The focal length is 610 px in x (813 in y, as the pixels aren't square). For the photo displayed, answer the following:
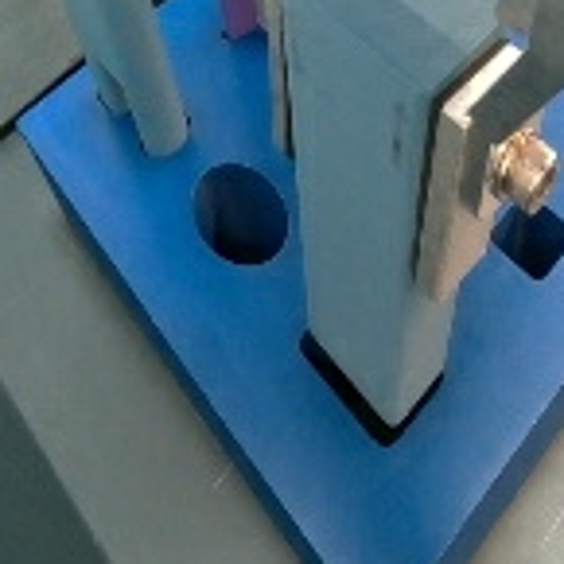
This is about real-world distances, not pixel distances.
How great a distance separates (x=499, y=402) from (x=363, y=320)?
5.0cm

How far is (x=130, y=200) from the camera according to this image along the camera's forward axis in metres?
0.250

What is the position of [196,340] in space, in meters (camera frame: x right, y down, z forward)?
(-0.029, 0.015, 0.215)

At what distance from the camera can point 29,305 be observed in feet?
0.987

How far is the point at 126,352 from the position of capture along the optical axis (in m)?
0.279

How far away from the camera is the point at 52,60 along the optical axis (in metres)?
0.367

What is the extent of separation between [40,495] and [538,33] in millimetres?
211

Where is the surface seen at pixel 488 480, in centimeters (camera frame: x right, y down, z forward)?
(6.1, 4.4, 17.5)

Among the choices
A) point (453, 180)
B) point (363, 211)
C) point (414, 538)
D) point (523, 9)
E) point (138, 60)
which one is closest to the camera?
point (523, 9)

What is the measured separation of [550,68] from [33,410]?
24.2 cm

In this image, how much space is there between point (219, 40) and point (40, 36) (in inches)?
5.36

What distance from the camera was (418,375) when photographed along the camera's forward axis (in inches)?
7.12

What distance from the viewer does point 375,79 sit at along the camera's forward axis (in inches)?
4.81

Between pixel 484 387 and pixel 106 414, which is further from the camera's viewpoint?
pixel 106 414

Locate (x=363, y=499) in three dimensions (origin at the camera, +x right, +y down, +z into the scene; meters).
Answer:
(0.025, 0.049, 0.179)

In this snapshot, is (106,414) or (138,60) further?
(106,414)

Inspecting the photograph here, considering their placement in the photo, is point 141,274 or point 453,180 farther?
point 141,274

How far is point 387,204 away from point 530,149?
0.035m

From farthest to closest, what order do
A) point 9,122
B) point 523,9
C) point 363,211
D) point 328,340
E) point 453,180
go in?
point 9,122, point 328,340, point 363,211, point 453,180, point 523,9

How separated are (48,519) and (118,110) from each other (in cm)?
12.9

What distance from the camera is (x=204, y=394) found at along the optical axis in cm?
20.6

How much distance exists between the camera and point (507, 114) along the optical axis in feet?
0.367

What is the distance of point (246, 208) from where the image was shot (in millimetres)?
264
